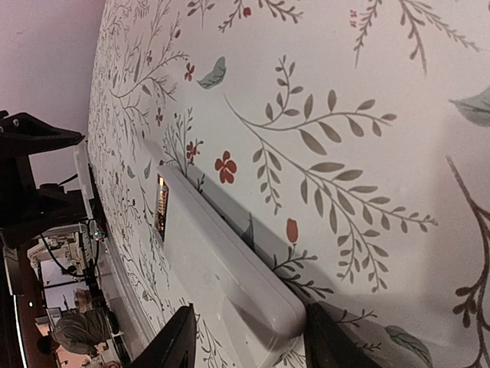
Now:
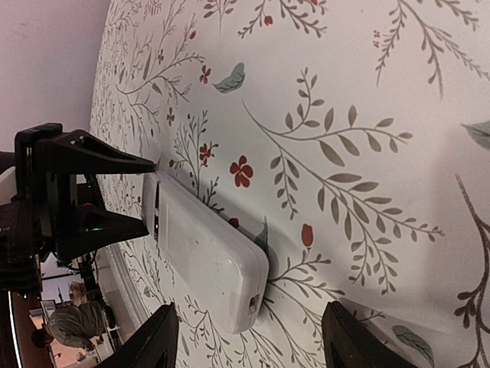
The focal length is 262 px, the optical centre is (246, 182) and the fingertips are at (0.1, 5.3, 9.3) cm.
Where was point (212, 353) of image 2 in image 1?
[208, 356]
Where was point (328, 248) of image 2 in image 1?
[313, 244]
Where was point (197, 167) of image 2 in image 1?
[184, 166]
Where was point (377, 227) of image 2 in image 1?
[364, 218]
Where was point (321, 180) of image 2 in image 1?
[303, 171]
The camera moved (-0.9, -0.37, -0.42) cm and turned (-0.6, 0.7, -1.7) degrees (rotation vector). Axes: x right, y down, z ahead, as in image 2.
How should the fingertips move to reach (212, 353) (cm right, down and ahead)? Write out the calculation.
Match in image 1: (208, 356)
Lens distortion: too large to triangulate
Depth by eye ≈ 18.2 cm
Right of the camera ≈ -2.8 cm
Down from the camera ≈ 14.0 cm
From the fingertips = (right, down, depth) − fingertips = (-2.8, 14.0, 18.2) − (0.1, 5.3, 9.3) = (-2.9, 8.7, 8.9) cm
Would the fingertips close on that exact spot? no
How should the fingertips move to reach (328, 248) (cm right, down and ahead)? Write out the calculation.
Match in image 1: (313, 244)
Lens distortion: too large to triangulate
Depth by eye ≈ 9.7 cm
Right of the camera ≈ 3.2 cm
Down from the camera ≈ 2.6 cm
From the fingertips = (right, down, depth) − fingertips = (3.2, 2.6, 9.7) − (0.1, 5.3, 9.3) = (3.1, -2.7, 0.4) cm
Would the fingertips close on that exact spot? no
